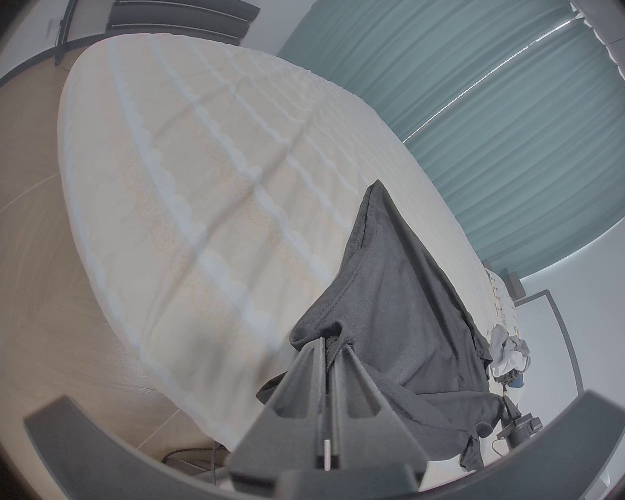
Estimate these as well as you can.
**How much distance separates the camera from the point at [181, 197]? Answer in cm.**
12.5 cm.

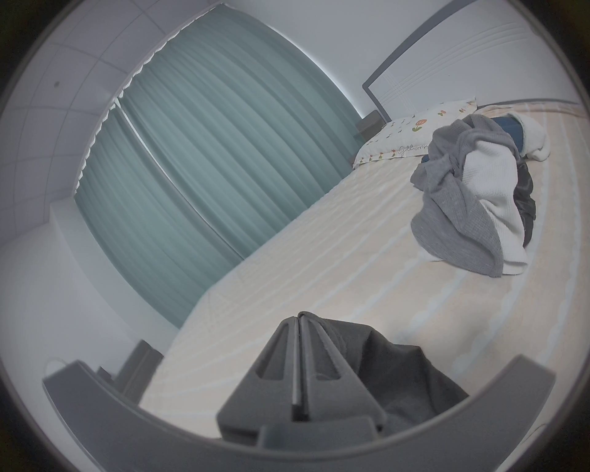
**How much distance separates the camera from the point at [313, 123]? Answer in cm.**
121.2 cm.

